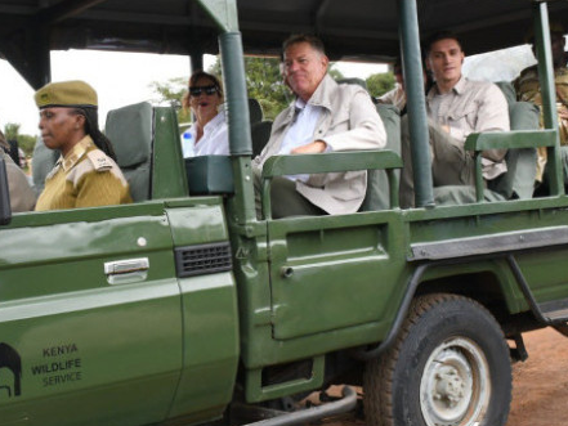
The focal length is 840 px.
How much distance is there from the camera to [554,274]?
15.8 ft

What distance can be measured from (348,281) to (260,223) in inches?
21.7

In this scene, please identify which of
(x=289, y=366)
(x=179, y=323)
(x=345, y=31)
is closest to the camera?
(x=179, y=323)

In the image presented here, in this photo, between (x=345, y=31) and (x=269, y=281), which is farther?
(x=345, y=31)

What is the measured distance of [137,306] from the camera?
3.10 meters

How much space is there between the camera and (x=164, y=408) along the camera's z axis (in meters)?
3.32

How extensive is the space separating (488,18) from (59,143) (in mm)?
3492

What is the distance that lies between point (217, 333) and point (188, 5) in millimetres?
2621

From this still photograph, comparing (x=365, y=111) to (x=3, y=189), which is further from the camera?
(x=365, y=111)

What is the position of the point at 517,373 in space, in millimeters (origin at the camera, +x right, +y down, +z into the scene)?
(1656, 1147, 6192)

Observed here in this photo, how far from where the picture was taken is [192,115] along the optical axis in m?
5.87

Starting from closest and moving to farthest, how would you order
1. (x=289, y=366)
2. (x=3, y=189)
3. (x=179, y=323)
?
(x=3, y=189) → (x=179, y=323) → (x=289, y=366)

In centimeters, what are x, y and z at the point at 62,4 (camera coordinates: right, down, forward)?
(-126, -118, 463)

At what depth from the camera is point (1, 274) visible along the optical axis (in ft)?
9.24

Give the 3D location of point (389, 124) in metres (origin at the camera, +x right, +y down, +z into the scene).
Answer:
(0.55, -0.46, 4.40)

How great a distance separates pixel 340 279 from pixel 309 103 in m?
1.06

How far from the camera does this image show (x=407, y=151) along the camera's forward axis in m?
4.58

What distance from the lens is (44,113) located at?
3773mm

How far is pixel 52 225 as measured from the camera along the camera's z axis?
2963 millimetres

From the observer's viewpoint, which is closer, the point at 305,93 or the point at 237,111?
the point at 237,111

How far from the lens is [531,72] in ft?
18.9

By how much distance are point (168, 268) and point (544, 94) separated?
260 centimetres

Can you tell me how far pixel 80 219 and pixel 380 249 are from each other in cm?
150
